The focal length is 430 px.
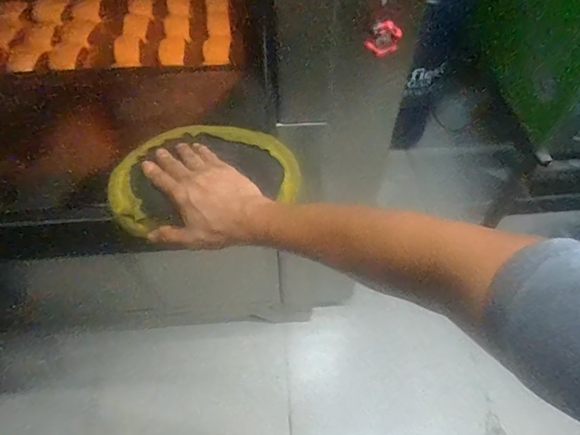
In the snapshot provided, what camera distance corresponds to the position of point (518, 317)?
0.756ft

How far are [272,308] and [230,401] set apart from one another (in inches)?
11.66

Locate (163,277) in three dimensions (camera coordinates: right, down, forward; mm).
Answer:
(-408, 194, 1393)

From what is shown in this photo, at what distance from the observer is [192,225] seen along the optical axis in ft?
1.559

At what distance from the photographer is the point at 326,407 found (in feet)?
4.166

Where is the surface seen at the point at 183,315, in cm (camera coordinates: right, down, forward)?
(-35.2, 32.3, 143.0)

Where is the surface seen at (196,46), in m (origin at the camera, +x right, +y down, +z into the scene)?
(-0.221, -0.404, 1.015)

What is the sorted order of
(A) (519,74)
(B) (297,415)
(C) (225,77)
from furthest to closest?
(B) (297,415) → (C) (225,77) → (A) (519,74)

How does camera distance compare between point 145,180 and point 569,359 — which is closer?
point 569,359

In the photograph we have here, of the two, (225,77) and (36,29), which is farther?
(36,29)

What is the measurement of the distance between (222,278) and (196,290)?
4.02 inches

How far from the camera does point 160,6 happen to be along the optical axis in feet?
3.572

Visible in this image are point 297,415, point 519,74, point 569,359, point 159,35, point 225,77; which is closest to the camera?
point 569,359

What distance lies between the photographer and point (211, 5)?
108.4 centimetres

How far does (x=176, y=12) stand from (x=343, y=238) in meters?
0.953

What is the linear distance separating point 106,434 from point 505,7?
1.380m

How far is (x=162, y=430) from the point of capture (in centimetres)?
125.6

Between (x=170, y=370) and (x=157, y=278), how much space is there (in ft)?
0.948

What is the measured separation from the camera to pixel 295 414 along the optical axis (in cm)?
127.1

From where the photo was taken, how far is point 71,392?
1.291m

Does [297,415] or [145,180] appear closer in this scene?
[145,180]

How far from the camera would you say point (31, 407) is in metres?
1.254

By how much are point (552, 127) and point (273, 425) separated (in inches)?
43.13
